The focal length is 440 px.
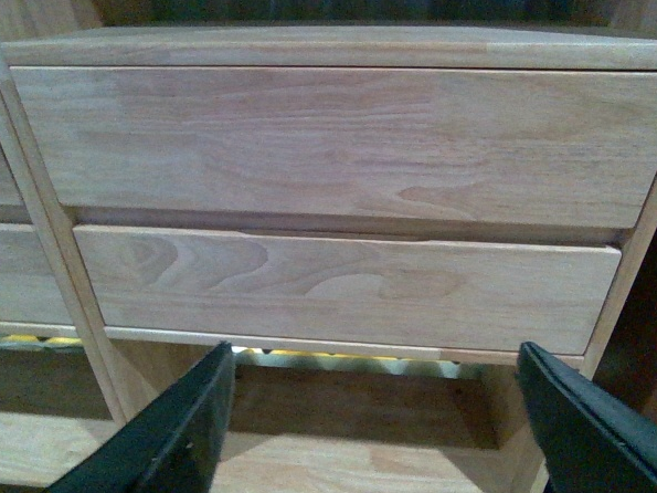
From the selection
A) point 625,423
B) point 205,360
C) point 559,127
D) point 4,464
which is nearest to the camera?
point 625,423

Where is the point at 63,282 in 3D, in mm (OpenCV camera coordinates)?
(-289, 39, 480)

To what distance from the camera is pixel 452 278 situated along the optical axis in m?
0.424

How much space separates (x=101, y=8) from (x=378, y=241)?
0.417 m

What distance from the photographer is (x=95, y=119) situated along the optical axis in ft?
1.276

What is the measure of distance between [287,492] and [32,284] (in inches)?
18.38

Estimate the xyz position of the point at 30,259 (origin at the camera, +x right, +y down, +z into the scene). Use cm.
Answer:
(-32.2, 1.4, 47.7)

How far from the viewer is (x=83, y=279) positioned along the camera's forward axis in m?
0.483

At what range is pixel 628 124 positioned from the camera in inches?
13.17

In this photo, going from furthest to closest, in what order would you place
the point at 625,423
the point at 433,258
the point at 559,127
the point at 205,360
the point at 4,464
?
the point at 4,464, the point at 433,258, the point at 559,127, the point at 205,360, the point at 625,423

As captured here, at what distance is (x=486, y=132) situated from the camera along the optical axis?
35.0 cm

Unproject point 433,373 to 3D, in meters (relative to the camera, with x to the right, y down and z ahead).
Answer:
(0.213, 0.257, 0.880)

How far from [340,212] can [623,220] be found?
0.246 m

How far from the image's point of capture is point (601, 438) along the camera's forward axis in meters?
0.069

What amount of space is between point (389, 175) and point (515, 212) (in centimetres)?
11.6

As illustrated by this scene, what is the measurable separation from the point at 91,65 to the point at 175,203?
13.2 cm

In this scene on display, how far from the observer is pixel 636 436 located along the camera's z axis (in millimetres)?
66

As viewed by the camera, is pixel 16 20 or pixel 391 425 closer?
pixel 16 20

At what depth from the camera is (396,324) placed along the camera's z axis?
461 millimetres

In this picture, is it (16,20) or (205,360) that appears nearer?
(205,360)

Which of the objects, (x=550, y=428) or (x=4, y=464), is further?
(x=4, y=464)

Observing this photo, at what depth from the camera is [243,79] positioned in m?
0.355
